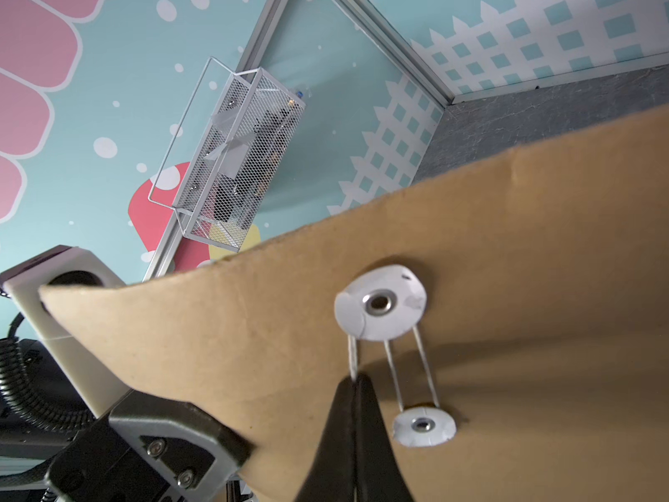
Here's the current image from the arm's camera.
The large disc at (379, 302) vs the surface at (150, 199): is the first one nearer the camera?
[A] Yes
[B] No
[A]
For this image, determine the depth of the surface at (361, 28).
[A] 1.134m
[B] 0.577m
[B]
Is the small disc at (424, 425) less than 0.2m out from the lens?
[A] Yes
[B] No
[A]
Which is the closer of the two, the surface at (129, 236) or the surface at (50, 395)?
[A] the surface at (50, 395)
[B] the surface at (129, 236)
[A]
What's the distance to the surface at (387, 380) from the camera position?
[A] 0.188m
[B] 0.093m
[B]
I want to know how far the surface at (352, 415) is from the camera.
[A] 0.056m
[B] 0.079m
[B]
How far back from the lens is the surface at (397, 309)?
[A] 0.109m
[B] 0.074m
[C] 0.051m
[B]
